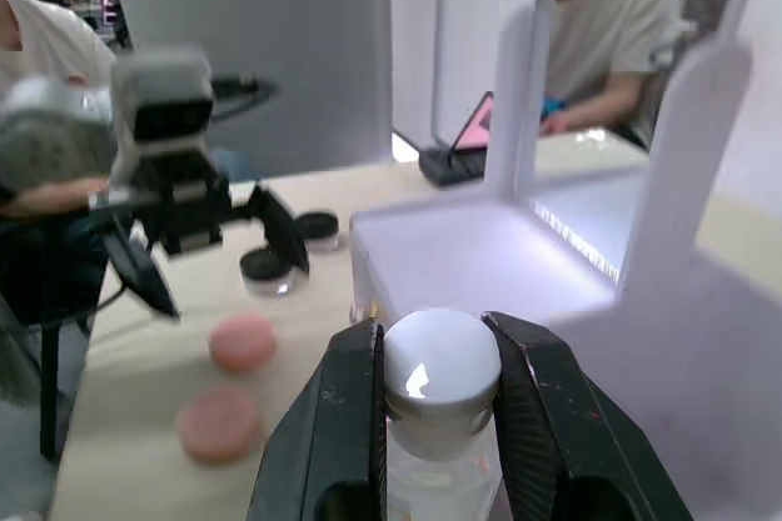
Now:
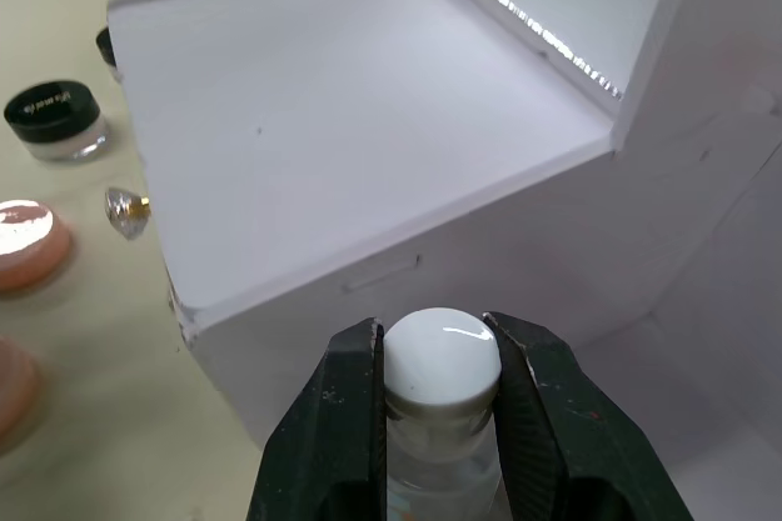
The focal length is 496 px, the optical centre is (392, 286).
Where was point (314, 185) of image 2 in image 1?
[470, 307]
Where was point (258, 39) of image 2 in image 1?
[430, 236]
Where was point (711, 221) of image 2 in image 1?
[697, 353]
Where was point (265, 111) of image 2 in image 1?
[440, 272]
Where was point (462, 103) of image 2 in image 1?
[542, 275]
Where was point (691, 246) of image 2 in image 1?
[688, 370]
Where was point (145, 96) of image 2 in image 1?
[376, 261]
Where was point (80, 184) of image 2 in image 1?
[276, 310]
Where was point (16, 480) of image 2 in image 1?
[245, 480]
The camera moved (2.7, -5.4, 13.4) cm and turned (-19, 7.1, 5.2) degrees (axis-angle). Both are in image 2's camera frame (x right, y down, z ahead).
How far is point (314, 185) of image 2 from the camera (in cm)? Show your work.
Same point in image 1: (470, 307)
Lens distortion: small
Without the rotation = (470, 307) rotated by (19, -7.1, -5.2) degrees = (403, 134)
Parallax in x = 403 - 314 = 89 px
Pixels from centre = 403 - 392 = 11 px
Depth = (focal length · move right - pixels from centre · move ahead) / parallax = (496 · 2.7 - 11 · 13.4) / 89 = (1339.2 - 147.4) / 89 = 1191.8 / 89 = 13.4 cm
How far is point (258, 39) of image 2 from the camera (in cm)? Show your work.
Same point in image 1: (430, 236)
Lens distortion: small
Without the rotation = (430, 236) rotated by (19, -7.1, -5.2) degrees = (355, 57)
Parallax in x = 355 - 258 = 97 px
Pixels from centre = 355 - 392 = -37 px
Depth = (focal length · move right - pixels from centre · move ahead) / parallax = (496 · 2.7 - (-37) · 13.4) / 97 = (1339.2 - (-495.8)) / 97 = 1835 / 97 = 18.9 cm
